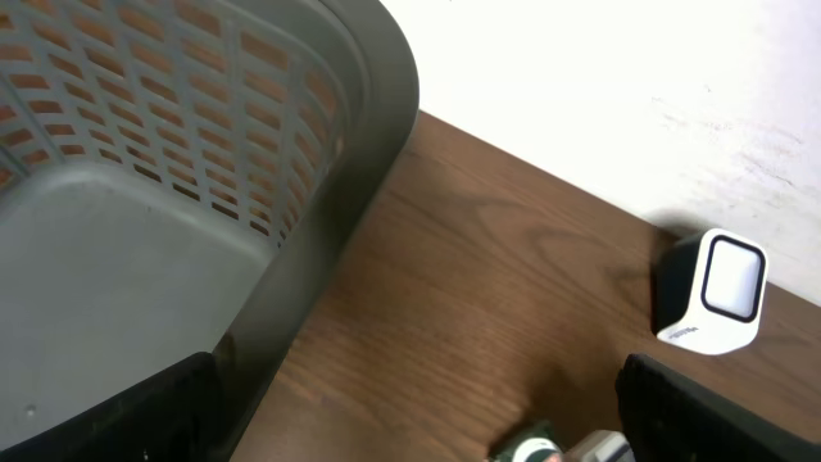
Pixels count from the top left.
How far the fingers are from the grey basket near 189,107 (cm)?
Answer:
23.3
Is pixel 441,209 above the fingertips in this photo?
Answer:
yes
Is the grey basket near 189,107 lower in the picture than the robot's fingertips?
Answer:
no
